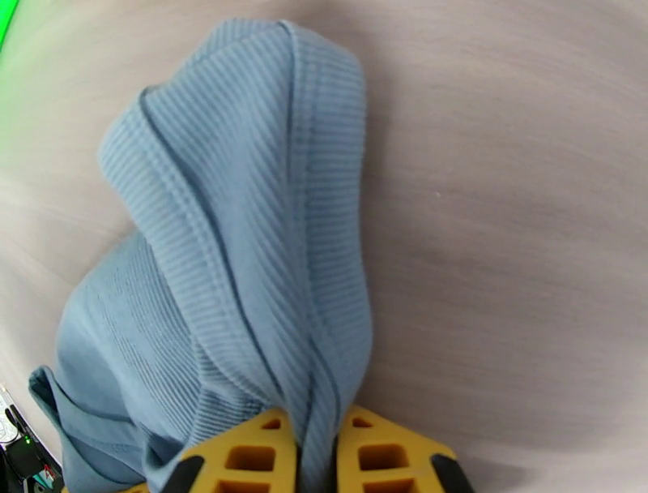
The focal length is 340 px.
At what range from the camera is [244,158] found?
0.06 m

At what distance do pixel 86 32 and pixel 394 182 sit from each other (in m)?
0.17

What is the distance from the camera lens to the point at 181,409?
0.09m

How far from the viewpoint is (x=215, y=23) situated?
84 millimetres

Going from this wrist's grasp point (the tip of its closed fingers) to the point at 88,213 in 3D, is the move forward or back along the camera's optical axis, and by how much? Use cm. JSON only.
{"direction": "forward", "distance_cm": 2.8}

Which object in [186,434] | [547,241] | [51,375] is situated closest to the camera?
[547,241]

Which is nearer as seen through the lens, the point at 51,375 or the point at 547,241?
the point at 547,241

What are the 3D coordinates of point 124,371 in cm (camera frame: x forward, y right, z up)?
(9.5, -6.7, -4.1)

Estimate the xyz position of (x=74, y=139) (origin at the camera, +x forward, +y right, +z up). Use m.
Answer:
(0.116, -0.113, 0.051)

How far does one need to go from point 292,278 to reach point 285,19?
2.75 inches

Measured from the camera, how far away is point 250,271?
66 millimetres

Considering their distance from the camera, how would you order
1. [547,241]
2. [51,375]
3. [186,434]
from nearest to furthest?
[547,241] → [186,434] → [51,375]

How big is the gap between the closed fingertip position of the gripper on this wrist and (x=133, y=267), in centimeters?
7.6

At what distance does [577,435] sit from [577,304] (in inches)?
1.80

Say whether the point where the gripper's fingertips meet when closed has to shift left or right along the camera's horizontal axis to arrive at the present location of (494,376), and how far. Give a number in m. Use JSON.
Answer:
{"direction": "right", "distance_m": 0.042}

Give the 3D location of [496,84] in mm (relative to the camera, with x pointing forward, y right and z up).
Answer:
(63, 40, 38)

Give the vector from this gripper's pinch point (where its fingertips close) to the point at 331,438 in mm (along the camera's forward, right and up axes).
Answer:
(-25, 0, 9)

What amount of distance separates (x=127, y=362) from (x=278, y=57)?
10.0 centimetres

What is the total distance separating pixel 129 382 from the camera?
0.312 ft

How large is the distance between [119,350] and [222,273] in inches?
2.40

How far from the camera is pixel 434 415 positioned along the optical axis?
8.2 cm

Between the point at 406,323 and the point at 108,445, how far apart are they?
14.5 cm

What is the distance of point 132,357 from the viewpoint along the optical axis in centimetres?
9.4

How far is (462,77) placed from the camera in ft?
0.21

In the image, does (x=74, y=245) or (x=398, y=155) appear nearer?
(x=398, y=155)

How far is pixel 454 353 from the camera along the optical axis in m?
0.08
